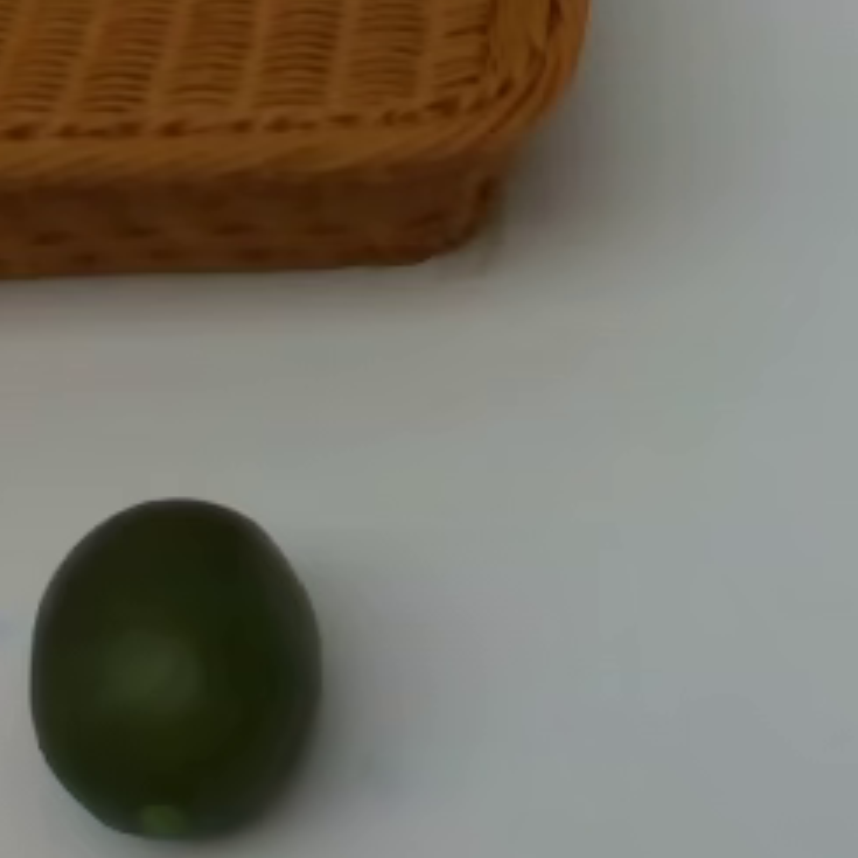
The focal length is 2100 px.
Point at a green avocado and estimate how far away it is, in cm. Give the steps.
Location: (173, 663)
Edge pixels: (175, 502), (175, 838)
Apparent size = 838 − 502 = 336 px
True size ≈ 7.0 cm
Distance from the camera = focal length × true size ÷ apparent size = 2100 × 7.0 ÷ 336 = 43.8 cm
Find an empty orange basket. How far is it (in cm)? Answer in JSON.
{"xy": [43, 8], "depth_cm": 64.2}
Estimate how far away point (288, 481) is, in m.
0.504
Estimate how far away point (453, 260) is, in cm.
55.2
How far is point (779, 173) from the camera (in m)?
0.564
